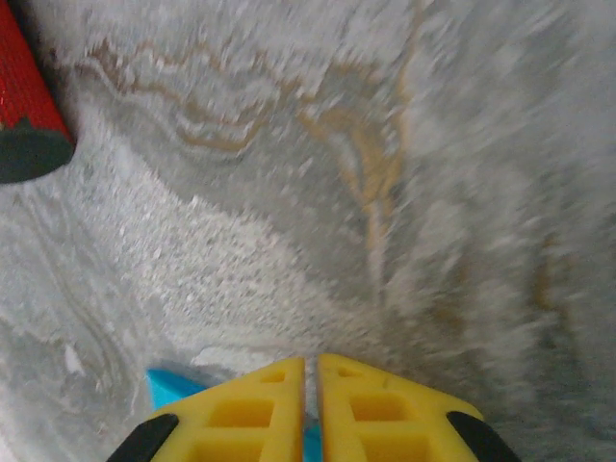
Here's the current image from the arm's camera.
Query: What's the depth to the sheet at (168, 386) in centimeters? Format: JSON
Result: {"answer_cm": 13.1}
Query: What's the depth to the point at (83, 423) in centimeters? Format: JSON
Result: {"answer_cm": 20.4}
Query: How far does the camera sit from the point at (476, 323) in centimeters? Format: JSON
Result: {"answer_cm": 7.1}
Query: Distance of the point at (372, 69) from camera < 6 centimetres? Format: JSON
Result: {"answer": false}
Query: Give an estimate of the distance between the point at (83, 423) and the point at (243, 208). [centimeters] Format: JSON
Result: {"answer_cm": 18.5}
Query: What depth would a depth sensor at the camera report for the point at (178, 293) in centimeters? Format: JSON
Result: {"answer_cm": 12.7}
